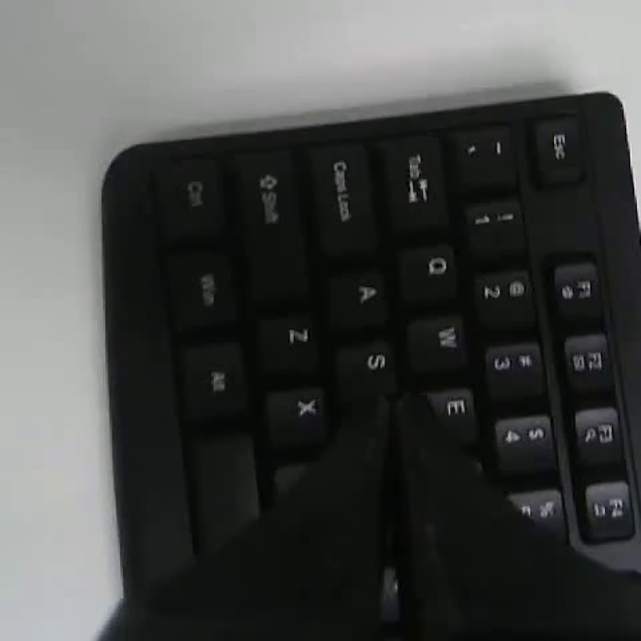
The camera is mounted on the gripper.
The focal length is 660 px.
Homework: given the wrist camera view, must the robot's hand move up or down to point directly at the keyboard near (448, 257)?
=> up
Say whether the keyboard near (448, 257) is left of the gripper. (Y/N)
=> N
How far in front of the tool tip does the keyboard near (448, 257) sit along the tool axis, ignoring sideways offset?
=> about 6.1 cm
